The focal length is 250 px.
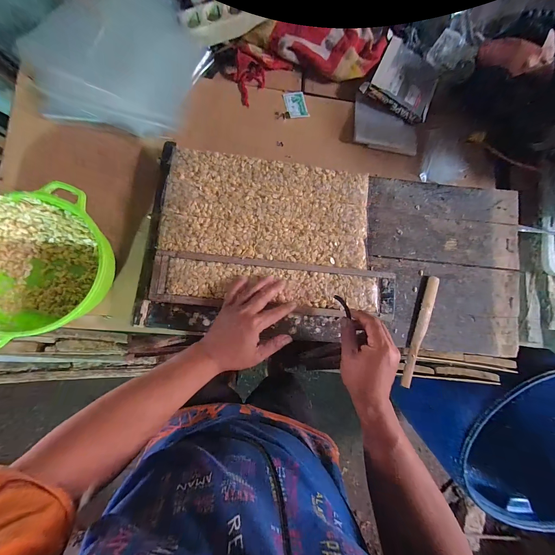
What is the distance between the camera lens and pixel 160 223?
17.60 inches

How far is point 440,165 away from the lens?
0.59m

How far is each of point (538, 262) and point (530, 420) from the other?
757mm

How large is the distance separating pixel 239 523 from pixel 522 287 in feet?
2.39

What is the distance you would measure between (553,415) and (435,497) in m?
0.98

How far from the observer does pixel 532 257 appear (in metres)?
0.59

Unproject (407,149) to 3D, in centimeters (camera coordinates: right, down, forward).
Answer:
(29.0, -28.6, 56.9)

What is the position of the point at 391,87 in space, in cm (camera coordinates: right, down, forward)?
(25.2, -41.8, 56.0)

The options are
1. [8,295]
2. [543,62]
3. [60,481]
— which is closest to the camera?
[60,481]

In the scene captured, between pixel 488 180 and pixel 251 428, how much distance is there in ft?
2.37

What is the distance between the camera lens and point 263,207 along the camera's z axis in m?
0.46

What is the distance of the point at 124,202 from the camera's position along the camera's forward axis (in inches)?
19.03

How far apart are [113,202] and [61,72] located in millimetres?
283

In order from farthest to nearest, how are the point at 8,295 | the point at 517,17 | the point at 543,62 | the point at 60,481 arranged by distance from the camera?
the point at 517,17, the point at 543,62, the point at 8,295, the point at 60,481

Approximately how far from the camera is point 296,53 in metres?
0.53

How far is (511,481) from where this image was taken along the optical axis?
0.97 meters

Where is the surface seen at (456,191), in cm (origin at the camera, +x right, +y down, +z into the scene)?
(38.5, -18.6, 54.8)

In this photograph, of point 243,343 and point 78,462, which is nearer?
point 78,462

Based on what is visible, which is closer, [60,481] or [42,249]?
[60,481]

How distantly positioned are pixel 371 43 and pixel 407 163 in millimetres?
268

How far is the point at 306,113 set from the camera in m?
0.56

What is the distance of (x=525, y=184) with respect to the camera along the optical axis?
0.59 m

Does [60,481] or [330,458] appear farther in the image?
[330,458]
